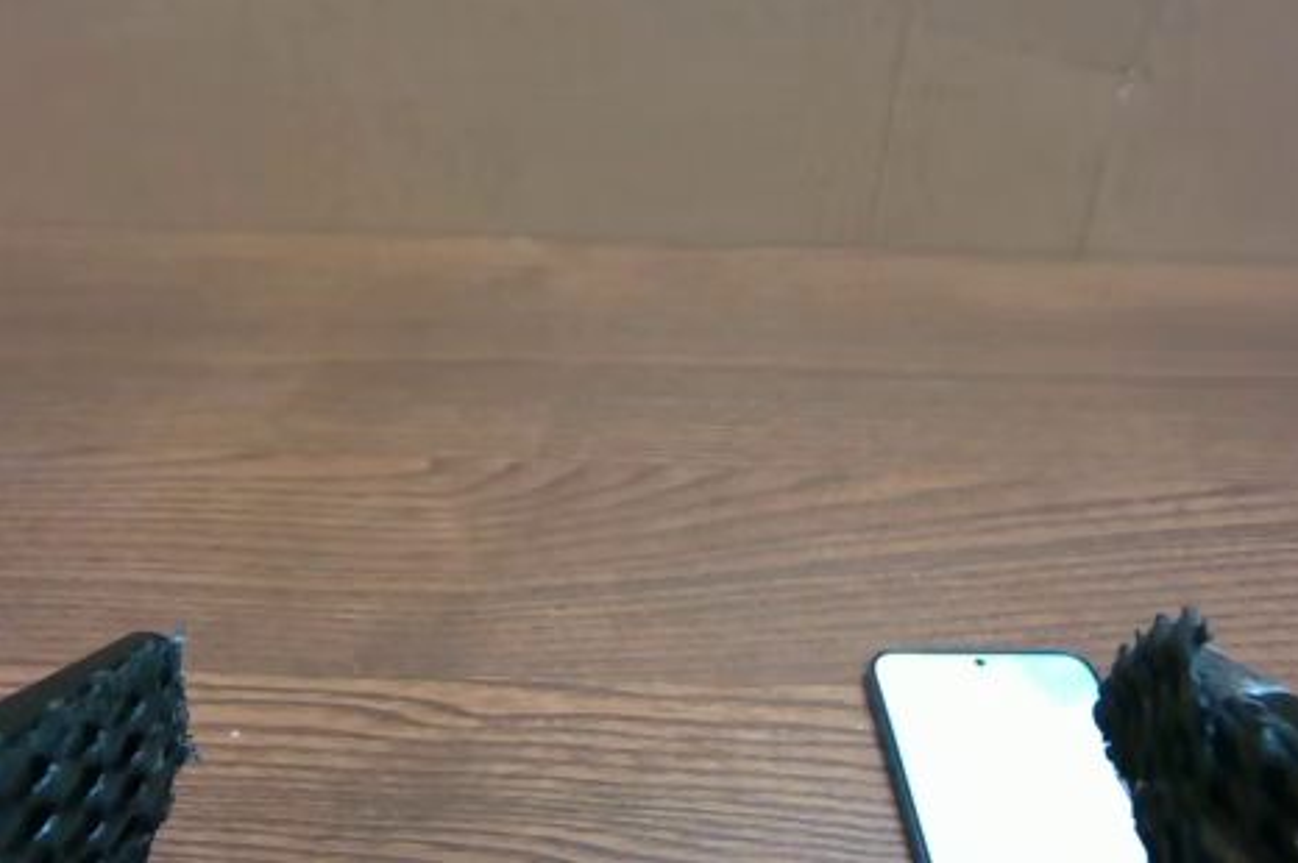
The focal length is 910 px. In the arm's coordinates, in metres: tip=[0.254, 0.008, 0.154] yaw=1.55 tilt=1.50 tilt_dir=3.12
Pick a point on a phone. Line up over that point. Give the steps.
Phone: pixel (1015, 794)
Where the gripper would land: below the picture
Error right in the picture ≈ 0.123 m
Error up in the picture ≈ 0.101 m
Picture right, in the arm's axes = (cos(yaw), sin(yaw)) = (cos(1.55), sin(1.55)) = (0.021, 1.000)
Picture up, in the arm's axes = (-sin(yaw), cos(yaw)) = (-1.000, 0.021)
Move = error right * picture right + error up * picture up = 0.123 * (0.021, 1.000) + 0.101 * (-1.000, 0.021) = (-0.098, 0.125) m
Goal = tip + move = (0.254, 0.008) + (-0.098, 0.125) = (0.156, 0.133) m
Length of the move = sqrt((-0.098)^2 + 0.125^2) = 0.159 m
Lined up before the move (within 0.02 m)? 0.159 >= 0.02, so no
